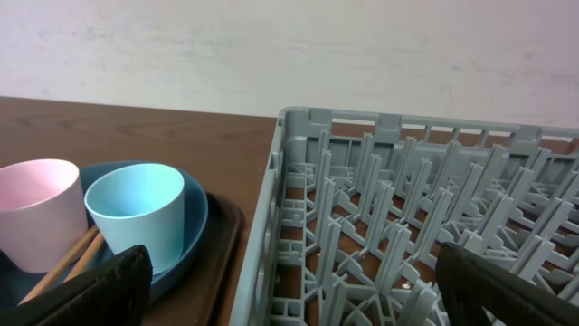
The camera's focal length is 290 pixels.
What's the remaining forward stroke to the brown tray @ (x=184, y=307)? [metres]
Approximately 0.10 metres.
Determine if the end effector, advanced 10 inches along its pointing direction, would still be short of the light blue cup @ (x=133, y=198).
no
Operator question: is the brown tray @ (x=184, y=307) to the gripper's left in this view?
yes
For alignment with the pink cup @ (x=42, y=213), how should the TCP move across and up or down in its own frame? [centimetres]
Aligning the claw with the pink cup @ (x=42, y=213) in the end effector's frame takes 19 centimetres left and 6 centimetres down.
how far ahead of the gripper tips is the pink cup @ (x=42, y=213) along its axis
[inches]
Roughly 5 inches.
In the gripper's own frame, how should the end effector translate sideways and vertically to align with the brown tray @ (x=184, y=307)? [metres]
In the end effector's frame, pointing the fingers straight at the brown tray @ (x=184, y=307) calls for a shift of 0.09 metres left and 0.14 metres down.
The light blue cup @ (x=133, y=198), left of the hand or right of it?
Looks like left.
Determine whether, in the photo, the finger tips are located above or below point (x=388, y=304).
In the photo, the finger tips are above point (x=388, y=304).
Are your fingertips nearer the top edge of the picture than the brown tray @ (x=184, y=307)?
Yes.
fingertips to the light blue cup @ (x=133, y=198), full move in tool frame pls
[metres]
Move 0.15 metres left, 0.08 metres down and 0.17 metres forward.
